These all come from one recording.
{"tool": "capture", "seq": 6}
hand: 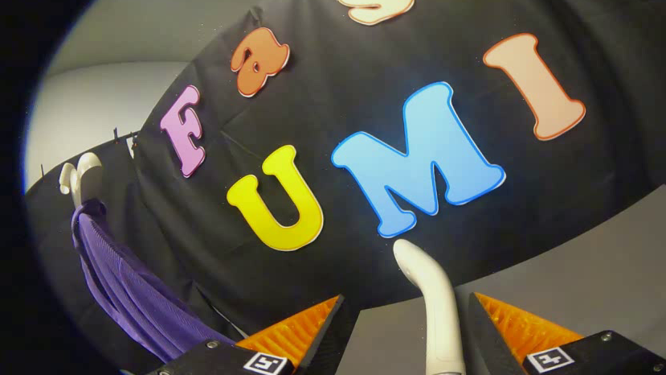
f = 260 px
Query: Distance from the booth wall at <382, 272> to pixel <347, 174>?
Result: About 33.3 centimetres.
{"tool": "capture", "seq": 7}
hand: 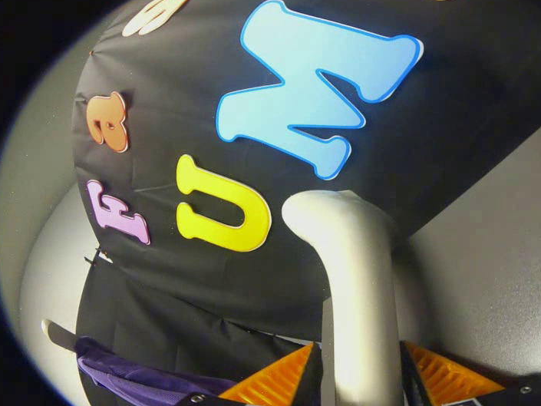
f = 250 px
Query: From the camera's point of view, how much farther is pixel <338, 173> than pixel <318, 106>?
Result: About 7.4 centimetres.
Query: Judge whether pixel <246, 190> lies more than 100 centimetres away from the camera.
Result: No.
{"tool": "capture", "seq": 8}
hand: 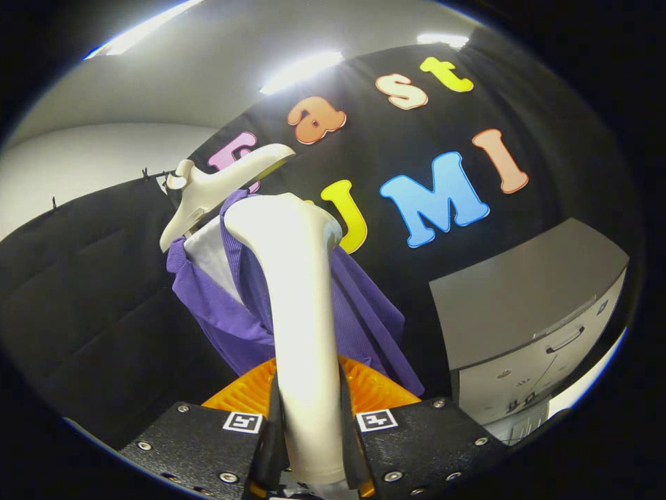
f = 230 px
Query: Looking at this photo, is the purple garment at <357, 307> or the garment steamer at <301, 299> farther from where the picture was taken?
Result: The purple garment.
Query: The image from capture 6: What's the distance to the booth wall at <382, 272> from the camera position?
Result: About 71.8 centimetres.
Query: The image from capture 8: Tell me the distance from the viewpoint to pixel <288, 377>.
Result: About 9.2 centimetres.
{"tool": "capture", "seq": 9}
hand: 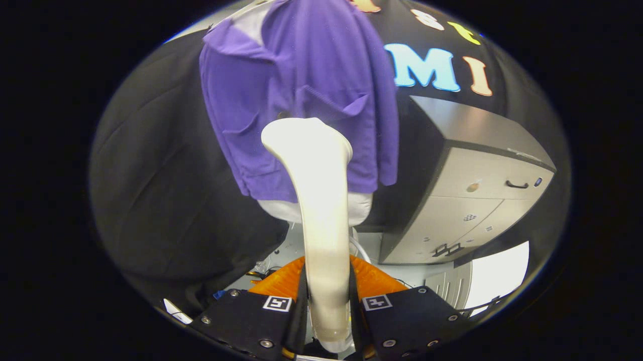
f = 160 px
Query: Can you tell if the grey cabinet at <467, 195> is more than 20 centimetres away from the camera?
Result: Yes.
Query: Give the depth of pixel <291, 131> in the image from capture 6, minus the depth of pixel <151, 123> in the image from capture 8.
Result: -86.5 centimetres.
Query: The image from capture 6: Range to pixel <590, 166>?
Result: About 43.3 centimetres.
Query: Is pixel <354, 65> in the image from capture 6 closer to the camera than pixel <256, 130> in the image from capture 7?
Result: No.
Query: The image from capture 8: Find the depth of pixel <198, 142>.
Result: About 226.2 centimetres.
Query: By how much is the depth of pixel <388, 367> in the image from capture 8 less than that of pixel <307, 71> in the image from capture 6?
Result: 33.6 centimetres.
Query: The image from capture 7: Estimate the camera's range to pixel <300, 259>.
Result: About 70.9 centimetres.
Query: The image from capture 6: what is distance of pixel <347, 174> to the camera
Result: About 70.2 centimetres.
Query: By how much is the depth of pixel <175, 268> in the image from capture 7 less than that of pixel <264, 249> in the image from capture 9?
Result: 20.9 centimetres.
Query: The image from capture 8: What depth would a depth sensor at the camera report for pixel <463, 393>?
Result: About 33.1 centimetres.
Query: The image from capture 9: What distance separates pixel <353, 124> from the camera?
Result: About 24.6 centimetres.
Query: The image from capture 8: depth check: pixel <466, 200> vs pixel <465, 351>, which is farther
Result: Pixel <466, 200>.
